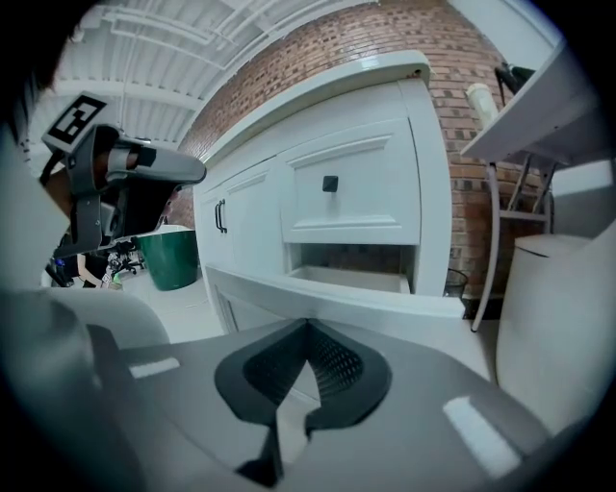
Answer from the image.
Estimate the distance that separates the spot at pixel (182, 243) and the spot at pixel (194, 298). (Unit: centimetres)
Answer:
49.8 centimetres
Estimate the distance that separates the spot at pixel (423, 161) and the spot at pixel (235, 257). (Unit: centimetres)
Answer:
55.9 centimetres
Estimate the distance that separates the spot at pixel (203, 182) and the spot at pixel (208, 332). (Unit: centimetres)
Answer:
75.0 centimetres
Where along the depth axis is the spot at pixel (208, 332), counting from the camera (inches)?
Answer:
24.0 inches
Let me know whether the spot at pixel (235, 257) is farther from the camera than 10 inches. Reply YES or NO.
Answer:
YES
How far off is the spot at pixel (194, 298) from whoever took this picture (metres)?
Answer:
0.915 metres
